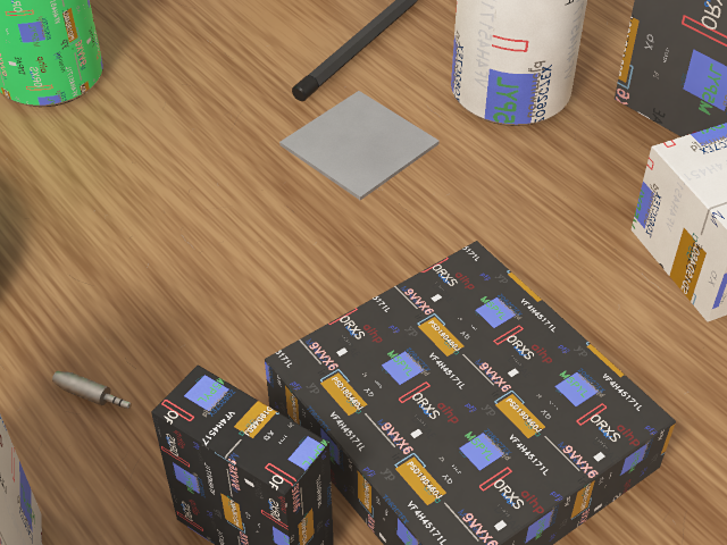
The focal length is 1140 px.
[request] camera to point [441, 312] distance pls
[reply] 53.7 cm.
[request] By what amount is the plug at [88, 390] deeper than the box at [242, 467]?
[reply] 11.6 cm.
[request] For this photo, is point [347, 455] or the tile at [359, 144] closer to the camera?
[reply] Point [347, 455].
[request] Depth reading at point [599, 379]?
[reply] 51.0 cm.
